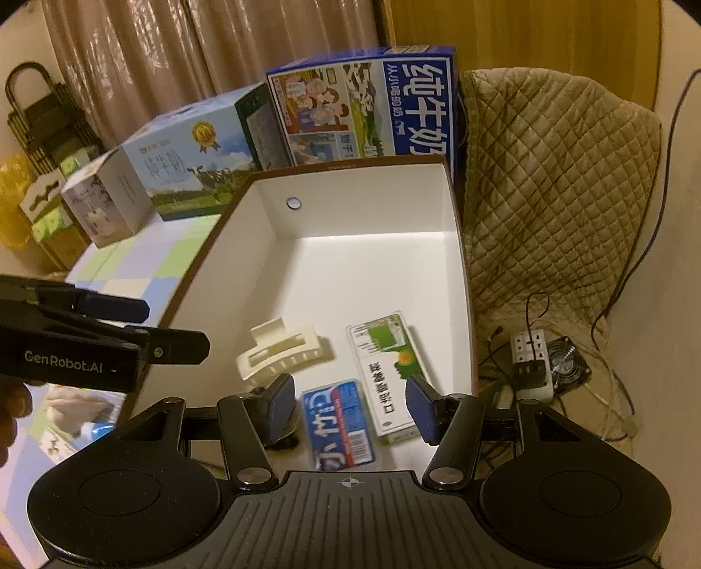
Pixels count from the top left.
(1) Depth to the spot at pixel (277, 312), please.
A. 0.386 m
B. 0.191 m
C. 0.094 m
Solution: A.
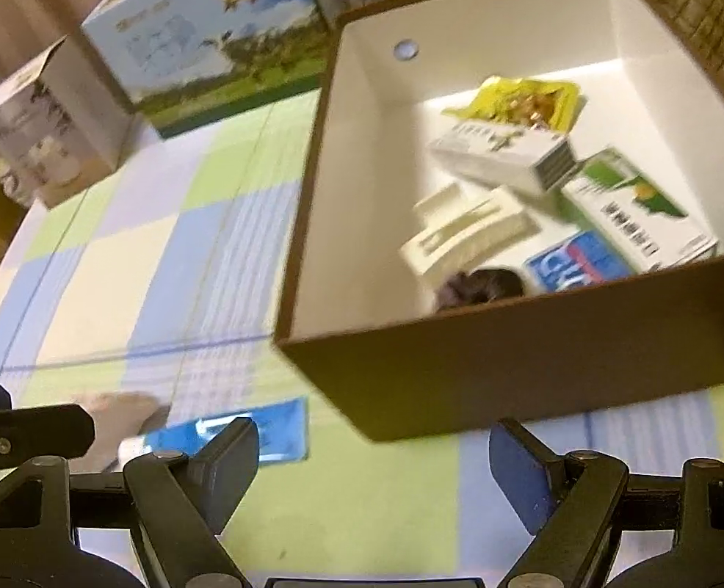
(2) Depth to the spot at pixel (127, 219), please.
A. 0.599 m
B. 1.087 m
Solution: A.
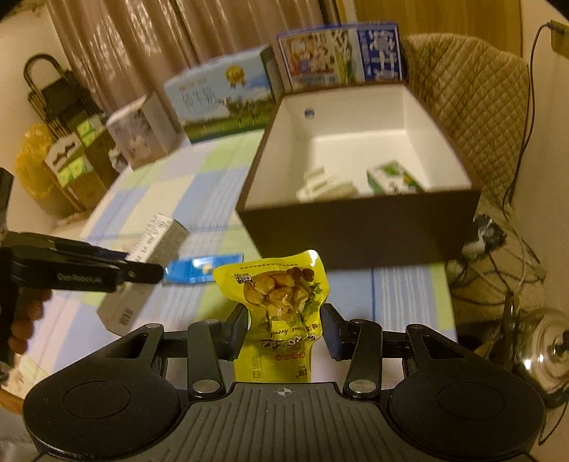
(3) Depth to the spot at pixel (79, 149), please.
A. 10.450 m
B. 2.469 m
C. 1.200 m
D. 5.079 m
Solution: C.
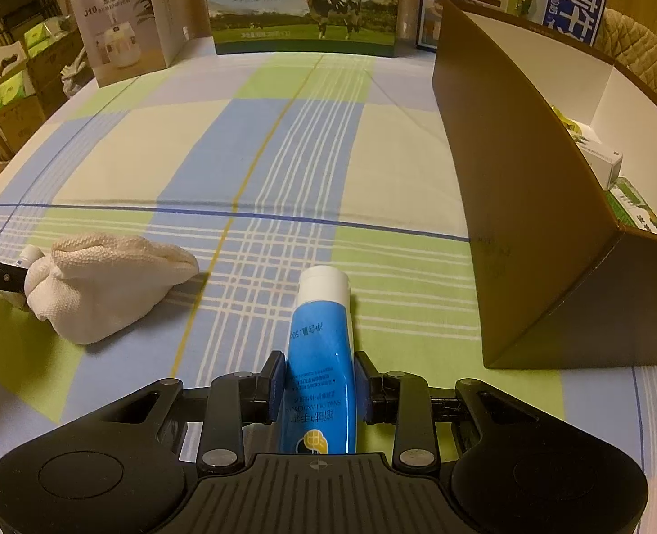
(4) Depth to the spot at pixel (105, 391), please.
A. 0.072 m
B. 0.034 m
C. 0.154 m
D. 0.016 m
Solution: C.
